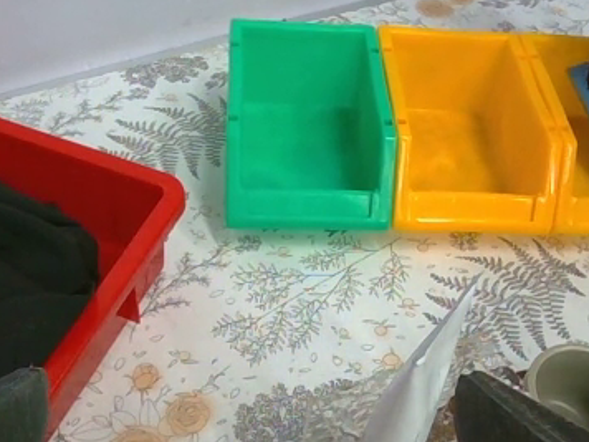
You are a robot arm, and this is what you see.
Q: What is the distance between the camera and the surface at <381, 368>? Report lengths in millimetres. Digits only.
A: 472
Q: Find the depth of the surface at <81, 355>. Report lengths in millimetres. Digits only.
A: 373
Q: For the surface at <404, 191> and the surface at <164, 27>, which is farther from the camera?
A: surface at <164, 27>
